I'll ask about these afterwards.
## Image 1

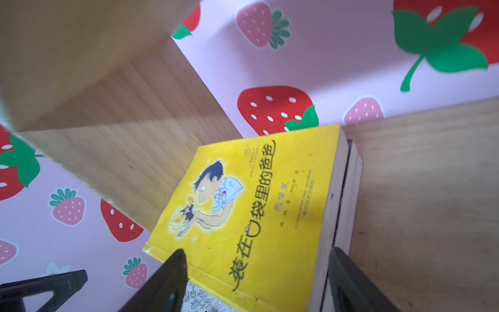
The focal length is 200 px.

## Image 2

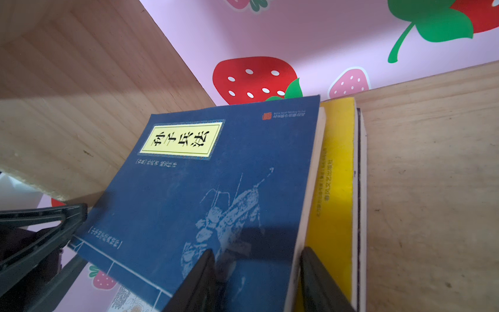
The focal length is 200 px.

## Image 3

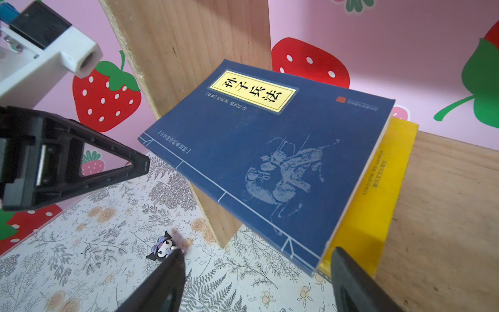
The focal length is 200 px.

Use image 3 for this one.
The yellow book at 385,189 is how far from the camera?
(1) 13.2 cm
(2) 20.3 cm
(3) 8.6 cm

(1) 13.2 cm

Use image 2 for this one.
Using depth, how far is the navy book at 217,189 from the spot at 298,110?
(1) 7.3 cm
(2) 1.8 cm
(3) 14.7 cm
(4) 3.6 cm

(1) 7.3 cm

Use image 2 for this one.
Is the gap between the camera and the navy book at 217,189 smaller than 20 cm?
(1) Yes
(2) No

(1) Yes

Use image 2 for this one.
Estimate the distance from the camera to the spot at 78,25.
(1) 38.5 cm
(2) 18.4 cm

(2) 18.4 cm

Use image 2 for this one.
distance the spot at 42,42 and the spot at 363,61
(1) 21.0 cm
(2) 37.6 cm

(2) 37.6 cm

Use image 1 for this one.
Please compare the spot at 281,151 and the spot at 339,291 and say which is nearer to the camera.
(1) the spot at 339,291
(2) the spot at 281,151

(1) the spot at 339,291

